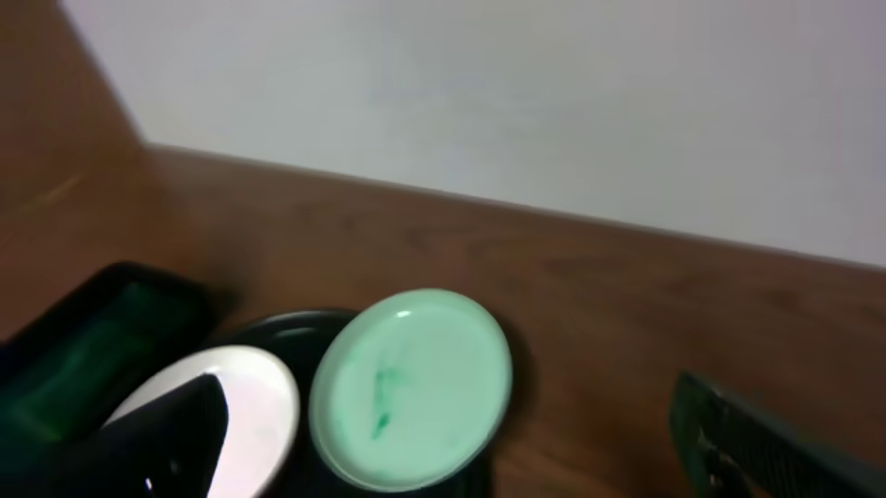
Operator: By how much should the gripper move forward to bring its tips level with the back turquoise plate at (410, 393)?
Robot: approximately 24.6 cm
Operator: Is the back turquoise plate found on the right side of the jaws from the camera's view? True or false?
Robot: false
